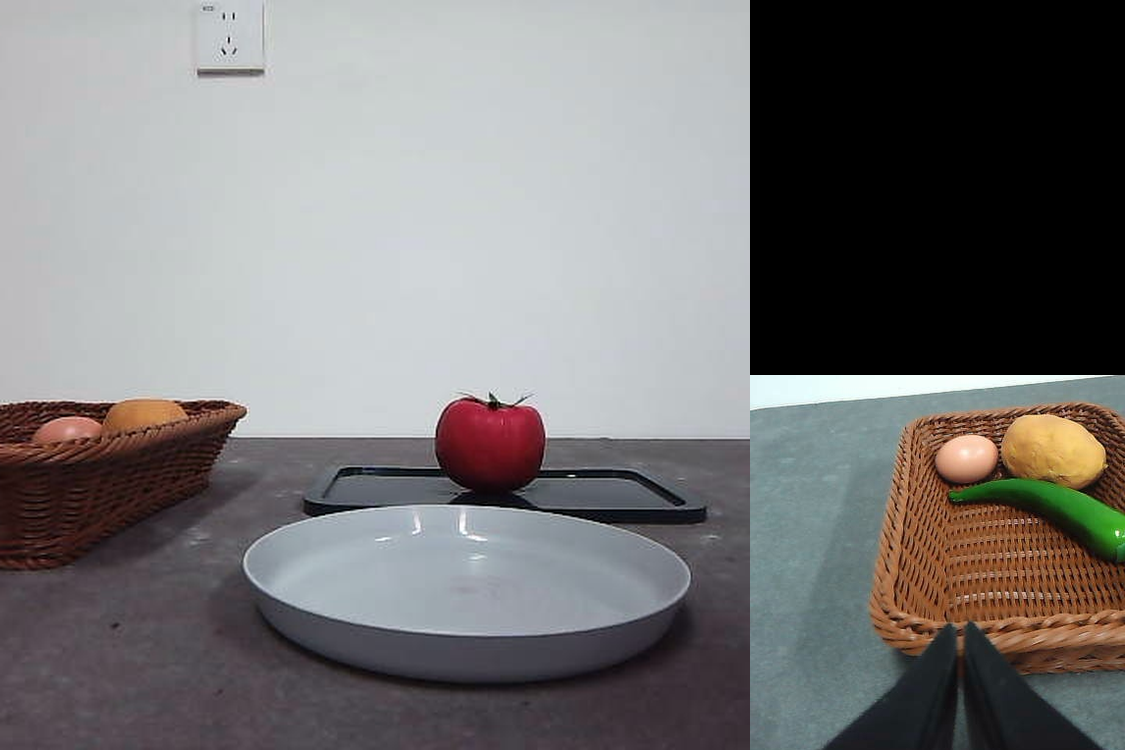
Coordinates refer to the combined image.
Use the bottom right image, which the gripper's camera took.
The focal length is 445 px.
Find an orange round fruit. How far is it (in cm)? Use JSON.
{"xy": [1053, 451], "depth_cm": 36.0}
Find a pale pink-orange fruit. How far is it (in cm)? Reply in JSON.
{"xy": [965, 458], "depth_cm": 39.5}
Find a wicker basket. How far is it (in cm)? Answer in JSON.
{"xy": [935, 588], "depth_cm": 28.6}
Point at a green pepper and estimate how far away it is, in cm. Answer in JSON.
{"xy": [1061, 511], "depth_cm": 32.5}
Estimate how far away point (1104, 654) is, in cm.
23.2
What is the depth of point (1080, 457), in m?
0.359
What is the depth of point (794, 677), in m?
0.257
